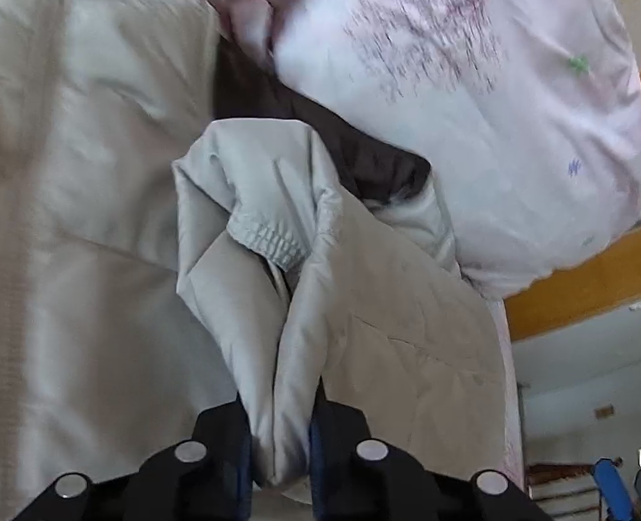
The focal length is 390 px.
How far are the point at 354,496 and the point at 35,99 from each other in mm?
181

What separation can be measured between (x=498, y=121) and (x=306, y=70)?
16.6 cm

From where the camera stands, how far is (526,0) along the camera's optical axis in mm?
227

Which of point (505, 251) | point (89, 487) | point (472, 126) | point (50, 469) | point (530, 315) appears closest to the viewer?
point (89, 487)

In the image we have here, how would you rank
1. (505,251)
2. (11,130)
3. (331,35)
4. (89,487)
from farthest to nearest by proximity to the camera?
(505,251) > (331,35) > (11,130) > (89,487)

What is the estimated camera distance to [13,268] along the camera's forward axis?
0.320ft

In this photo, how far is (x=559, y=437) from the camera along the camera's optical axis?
2.85m

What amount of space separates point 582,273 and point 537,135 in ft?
4.86

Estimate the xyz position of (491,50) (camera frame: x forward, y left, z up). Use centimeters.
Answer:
(25.9, -14.0, 16.6)

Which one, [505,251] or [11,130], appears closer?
[11,130]

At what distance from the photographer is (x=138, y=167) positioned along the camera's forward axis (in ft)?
0.50

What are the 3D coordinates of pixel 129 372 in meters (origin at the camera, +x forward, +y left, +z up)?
(0.119, 0.065, -0.038)

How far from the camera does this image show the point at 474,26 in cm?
24.8

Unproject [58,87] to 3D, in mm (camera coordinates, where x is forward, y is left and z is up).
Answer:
(133, 113, 80)

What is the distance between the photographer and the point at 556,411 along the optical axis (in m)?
2.94

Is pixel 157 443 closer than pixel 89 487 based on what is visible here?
No

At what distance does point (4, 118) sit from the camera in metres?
0.11

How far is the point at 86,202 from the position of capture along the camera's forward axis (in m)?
0.13

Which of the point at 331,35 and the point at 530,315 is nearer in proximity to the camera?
the point at 331,35

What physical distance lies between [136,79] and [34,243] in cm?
9.6

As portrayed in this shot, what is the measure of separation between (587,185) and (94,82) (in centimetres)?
43.8

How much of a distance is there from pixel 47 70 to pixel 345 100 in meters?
0.21

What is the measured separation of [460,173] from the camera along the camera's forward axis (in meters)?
0.33
